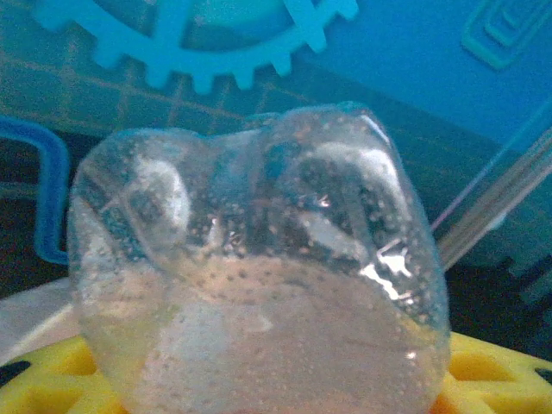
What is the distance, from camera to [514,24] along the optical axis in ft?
1.186

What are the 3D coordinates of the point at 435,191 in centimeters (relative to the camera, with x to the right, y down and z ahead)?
(25.2, -2.5, 52.9)

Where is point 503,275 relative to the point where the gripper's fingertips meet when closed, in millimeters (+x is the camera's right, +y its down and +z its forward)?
(408, 90, 505)

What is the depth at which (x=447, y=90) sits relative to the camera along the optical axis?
0.388 metres

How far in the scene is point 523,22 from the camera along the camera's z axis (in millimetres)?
365

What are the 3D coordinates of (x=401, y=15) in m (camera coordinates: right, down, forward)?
(0.114, -0.173, 0.301)

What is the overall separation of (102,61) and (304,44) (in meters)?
0.158

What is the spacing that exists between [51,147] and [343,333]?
0.912 ft

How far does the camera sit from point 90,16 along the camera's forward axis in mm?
212

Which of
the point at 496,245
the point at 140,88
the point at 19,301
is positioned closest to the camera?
the point at 19,301

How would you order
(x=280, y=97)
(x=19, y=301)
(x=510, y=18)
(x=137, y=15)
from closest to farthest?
(x=19, y=301) → (x=137, y=15) → (x=280, y=97) → (x=510, y=18)

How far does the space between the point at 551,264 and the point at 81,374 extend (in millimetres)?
686

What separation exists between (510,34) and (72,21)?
0.426 metres

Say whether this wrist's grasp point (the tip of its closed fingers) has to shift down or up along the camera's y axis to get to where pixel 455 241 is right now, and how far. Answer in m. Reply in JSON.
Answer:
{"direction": "down", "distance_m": 0.035}

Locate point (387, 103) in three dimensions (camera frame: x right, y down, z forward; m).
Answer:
(0.122, -0.112, 0.366)

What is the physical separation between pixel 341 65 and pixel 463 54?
0.155 m

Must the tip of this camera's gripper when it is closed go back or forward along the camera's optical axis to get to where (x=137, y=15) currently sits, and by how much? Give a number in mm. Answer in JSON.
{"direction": "forward", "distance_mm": 129}

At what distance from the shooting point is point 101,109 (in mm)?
251

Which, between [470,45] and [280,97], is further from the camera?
[470,45]

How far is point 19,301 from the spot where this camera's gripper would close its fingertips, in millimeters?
104

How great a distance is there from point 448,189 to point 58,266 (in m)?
0.548

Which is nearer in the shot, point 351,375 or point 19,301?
point 351,375

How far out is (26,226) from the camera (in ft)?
0.950

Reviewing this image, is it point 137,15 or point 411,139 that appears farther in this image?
point 411,139

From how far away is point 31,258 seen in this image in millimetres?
313

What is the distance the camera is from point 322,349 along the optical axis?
2.19 inches

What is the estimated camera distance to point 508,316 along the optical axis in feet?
1.926
